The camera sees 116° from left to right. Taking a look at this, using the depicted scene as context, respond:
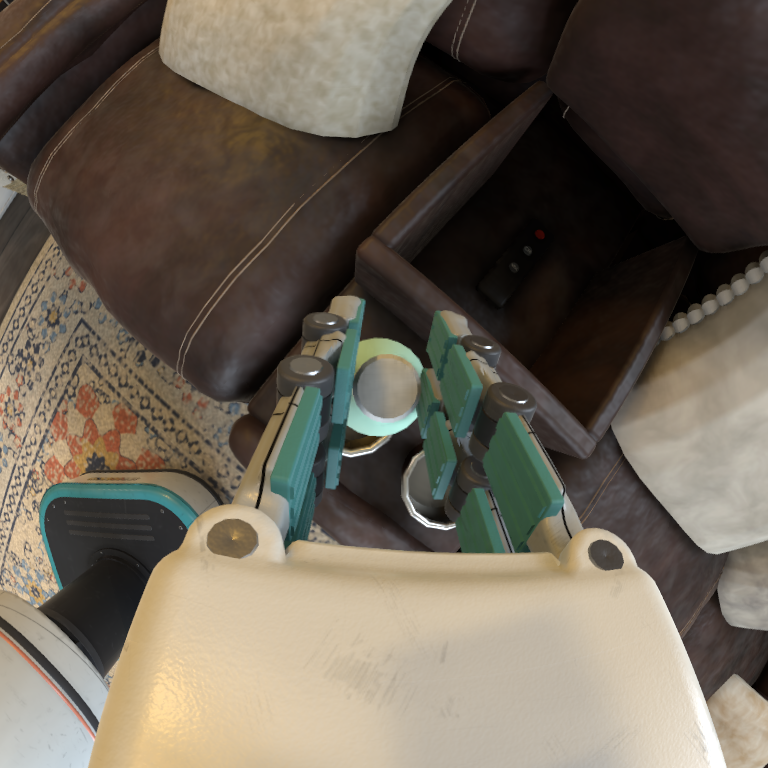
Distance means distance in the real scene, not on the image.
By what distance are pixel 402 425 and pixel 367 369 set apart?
5.4 centimetres

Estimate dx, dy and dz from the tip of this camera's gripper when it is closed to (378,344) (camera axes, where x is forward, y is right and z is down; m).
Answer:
(0.052, -0.006, -0.018)

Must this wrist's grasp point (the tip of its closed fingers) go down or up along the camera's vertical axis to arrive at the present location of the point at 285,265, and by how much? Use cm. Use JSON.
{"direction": "up", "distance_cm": 12.0}

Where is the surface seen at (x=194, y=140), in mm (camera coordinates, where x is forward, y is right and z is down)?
(338, -220, -283)

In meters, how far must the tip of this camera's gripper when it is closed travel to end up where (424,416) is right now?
0.021

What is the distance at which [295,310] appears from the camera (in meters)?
0.393

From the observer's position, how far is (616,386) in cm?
32.4

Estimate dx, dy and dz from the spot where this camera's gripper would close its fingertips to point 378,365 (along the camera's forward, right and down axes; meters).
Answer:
(0.012, -0.006, -0.005)

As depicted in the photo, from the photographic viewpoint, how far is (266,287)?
1.207 ft

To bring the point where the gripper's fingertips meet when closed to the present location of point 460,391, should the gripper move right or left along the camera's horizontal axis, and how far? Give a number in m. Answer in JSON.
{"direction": "right", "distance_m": 0.020}

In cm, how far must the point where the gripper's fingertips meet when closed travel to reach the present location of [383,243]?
19.2

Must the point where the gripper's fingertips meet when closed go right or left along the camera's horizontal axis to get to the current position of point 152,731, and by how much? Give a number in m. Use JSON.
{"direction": "left", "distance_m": 0.027}

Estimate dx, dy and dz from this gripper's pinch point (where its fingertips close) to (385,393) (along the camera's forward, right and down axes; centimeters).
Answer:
(1.3, -0.3, 0.7)

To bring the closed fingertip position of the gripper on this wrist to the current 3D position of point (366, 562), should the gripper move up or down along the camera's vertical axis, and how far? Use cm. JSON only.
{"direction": "down", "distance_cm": 3.0}

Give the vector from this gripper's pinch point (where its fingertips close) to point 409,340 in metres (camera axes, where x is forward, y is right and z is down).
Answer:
(0.244, 0.023, -0.043)

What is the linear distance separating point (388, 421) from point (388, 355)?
0.029 meters

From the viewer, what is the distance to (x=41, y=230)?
0.731m

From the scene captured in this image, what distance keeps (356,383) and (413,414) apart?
5.3 centimetres

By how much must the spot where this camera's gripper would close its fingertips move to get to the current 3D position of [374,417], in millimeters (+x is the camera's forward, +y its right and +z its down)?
(13, -7, 17)

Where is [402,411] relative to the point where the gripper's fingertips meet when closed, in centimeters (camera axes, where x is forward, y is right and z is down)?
(1.3, 0.5, 1.5)
